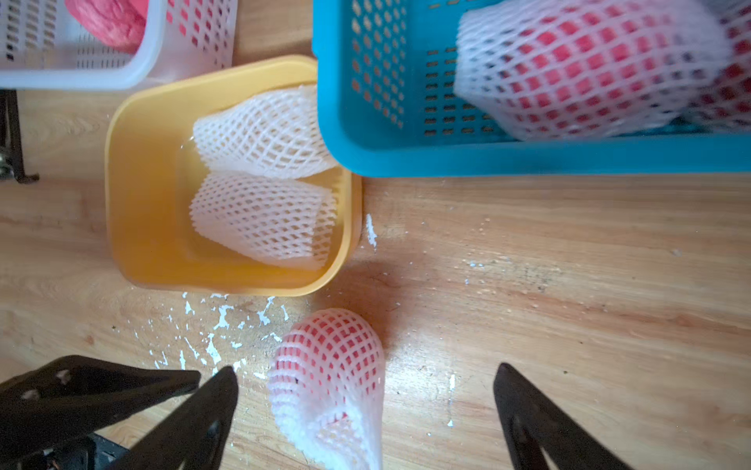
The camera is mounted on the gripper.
[request] Along the approach direction, how far must the gripper still advance to reach the yellow tub near (138, 212)?
A: 182mm B: 91mm
[reply] A
[request] Sideways move to line up with the yellow tub near (138, 212), please.
A: right: 236mm B: left: 236mm
[reply] B
